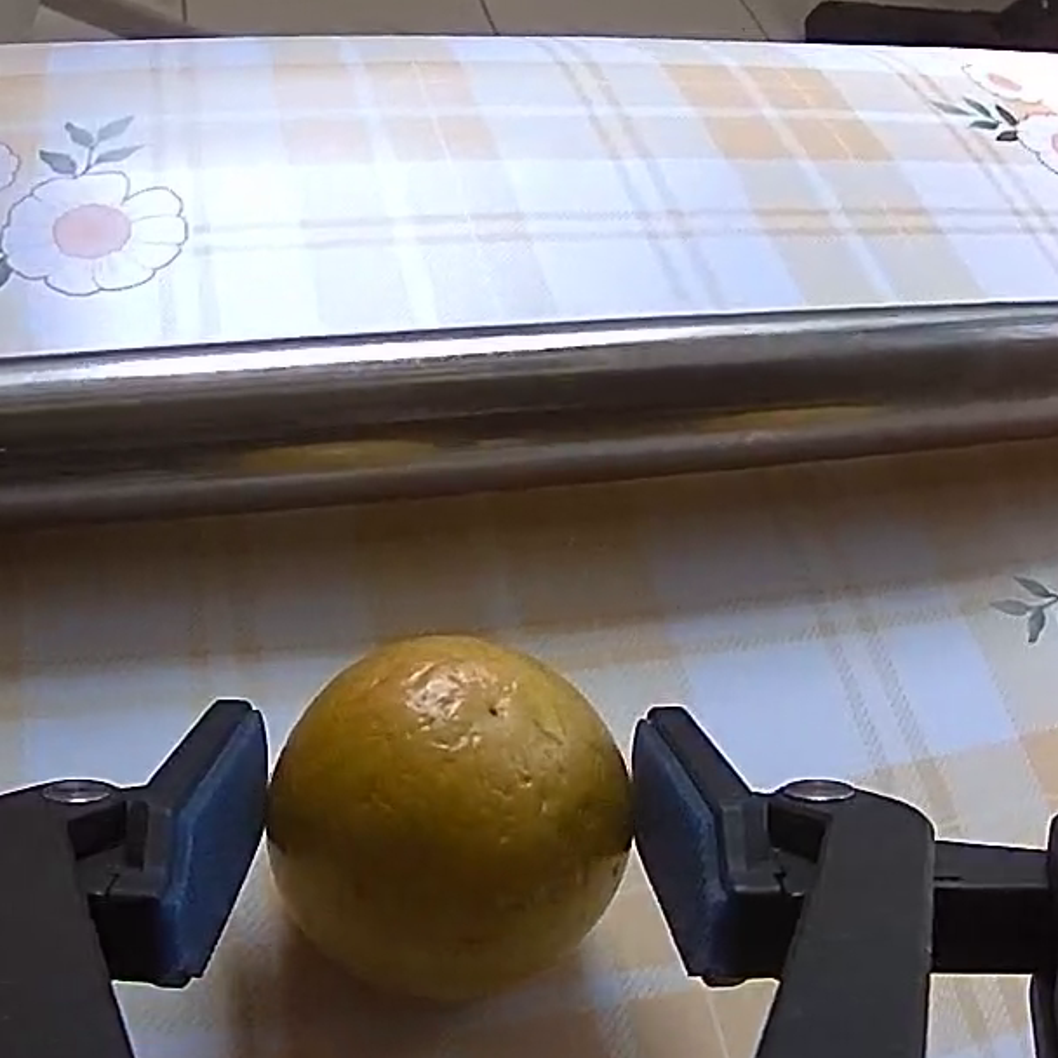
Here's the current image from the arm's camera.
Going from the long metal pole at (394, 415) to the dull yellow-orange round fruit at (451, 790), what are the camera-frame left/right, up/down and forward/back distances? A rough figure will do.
right 0.01 m, down 0.04 m and back 0.07 m
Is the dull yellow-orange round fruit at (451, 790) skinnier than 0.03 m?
nope
